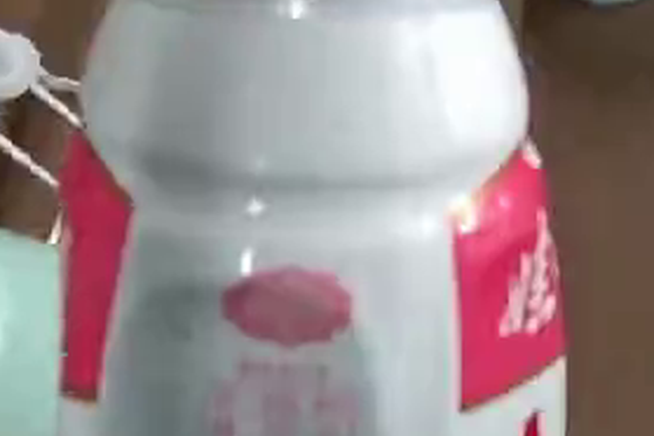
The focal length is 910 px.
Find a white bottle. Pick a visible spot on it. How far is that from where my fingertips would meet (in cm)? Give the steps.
Where the fingertips would meet: at (324, 401), depth ≈ 15.6 cm
White bottle: at (312, 380), depth ≈ 7.9 cm
Forward = object depth - fingertip depth = 7.9 - 15.6 = -7.7 cm
Right of the fingertips ≈ 0.3 cm
Down from the fingertips ≈ -2.7 cm
Distance = sqrt(forward^2 + right^2 + down^2) = sqrt((-7.7)^2 + 0.3^2 + (-2.7)^2) = 8.2 cm
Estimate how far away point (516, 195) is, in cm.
8.6
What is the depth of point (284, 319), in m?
0.077
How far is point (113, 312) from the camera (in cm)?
8.1
